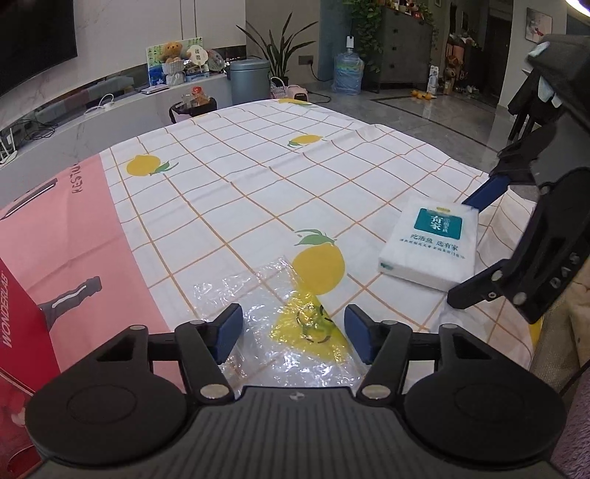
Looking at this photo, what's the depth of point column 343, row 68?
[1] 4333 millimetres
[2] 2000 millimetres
[2] 2000 millimetres
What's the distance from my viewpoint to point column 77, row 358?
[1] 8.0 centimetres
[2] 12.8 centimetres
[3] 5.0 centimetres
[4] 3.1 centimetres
[2] 12.8 centimetres
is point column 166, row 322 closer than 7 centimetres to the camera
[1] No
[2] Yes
[1] No
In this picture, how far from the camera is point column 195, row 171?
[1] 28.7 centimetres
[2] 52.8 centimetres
[1] 28.7 centimetres
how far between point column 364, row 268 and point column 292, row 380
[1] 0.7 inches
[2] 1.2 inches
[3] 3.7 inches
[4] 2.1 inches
[3] 3.7 inches
